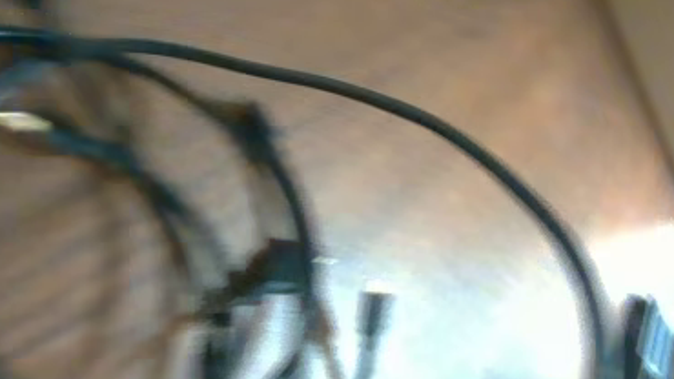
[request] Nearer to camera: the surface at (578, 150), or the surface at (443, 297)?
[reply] The surface at (443, 297)
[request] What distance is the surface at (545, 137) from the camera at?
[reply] Approximately 52.7 cm
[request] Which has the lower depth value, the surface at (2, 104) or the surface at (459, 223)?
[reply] The surface at (2, 104)
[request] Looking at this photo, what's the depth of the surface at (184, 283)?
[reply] Approximately 24.2 cm
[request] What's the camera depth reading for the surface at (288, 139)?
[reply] Approximately 30.6 cm
